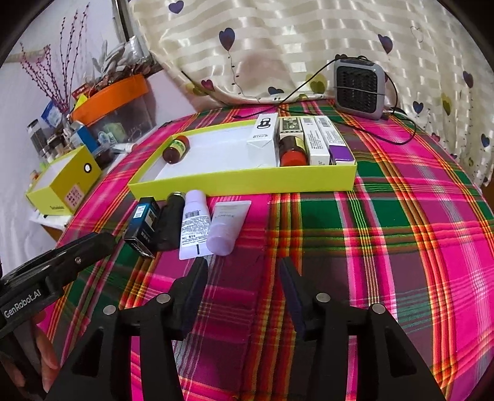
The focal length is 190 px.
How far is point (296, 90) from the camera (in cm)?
43.5
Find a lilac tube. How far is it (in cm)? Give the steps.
Pixel: (227, 228)
Endpoints: (211, 219), (240, 230)
Size in pixels = √((240 − 211)² + (230 − 219)²) = 31 px
Actual size ≈ 2.7 cm
Depth = focal length × actual size ÷ size in pixels = 190 × 2.7 ÷ 31 = 16.5 cm
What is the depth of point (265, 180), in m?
0.187
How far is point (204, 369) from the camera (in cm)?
9.4
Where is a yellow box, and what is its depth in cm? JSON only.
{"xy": [244, 182], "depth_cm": 19.3}
